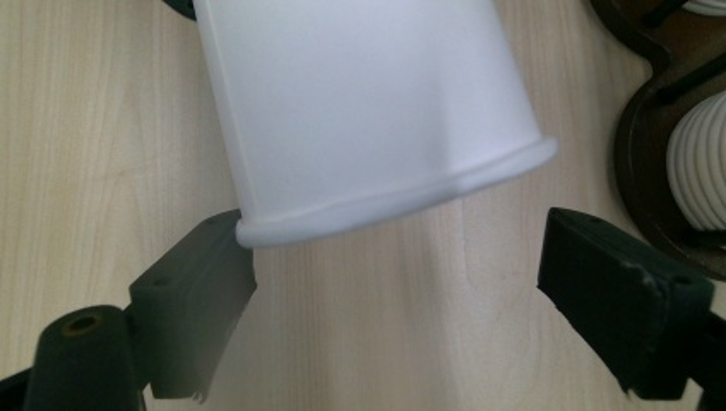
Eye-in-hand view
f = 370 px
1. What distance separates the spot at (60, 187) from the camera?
17.8 cm
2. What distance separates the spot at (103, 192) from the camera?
17.7 cm
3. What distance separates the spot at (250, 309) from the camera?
16.8 cm
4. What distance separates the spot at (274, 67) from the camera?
6.9 cm
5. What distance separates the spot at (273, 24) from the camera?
6.9 cm
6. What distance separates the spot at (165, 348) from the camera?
6.0 cm
